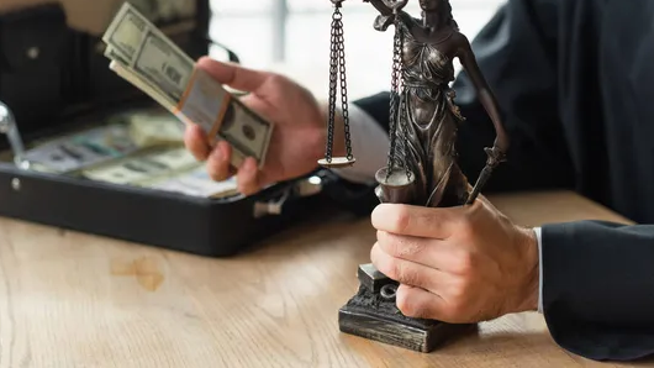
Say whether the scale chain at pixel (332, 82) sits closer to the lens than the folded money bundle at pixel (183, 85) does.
Yes.

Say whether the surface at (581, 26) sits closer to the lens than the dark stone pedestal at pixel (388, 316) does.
No.

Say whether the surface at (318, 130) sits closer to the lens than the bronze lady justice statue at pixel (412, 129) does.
No.

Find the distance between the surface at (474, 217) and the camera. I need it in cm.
About 105.3 centimeters.

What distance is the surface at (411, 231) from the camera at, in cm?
Roughly 105.4 centimeters.

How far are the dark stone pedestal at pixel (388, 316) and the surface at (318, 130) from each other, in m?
Approximately 0.274 meters.

